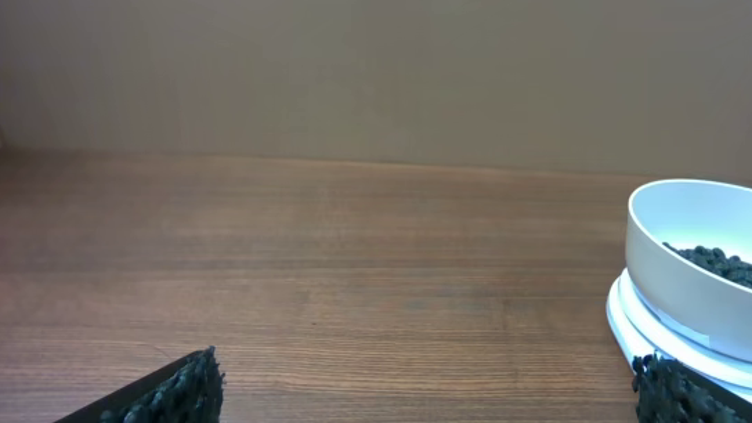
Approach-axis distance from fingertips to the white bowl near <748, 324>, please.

12.7 cm from the fingertips.

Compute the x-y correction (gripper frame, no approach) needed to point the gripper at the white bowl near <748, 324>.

It's 17.2 cm right and 9.0 cm down in the gripper's frame.

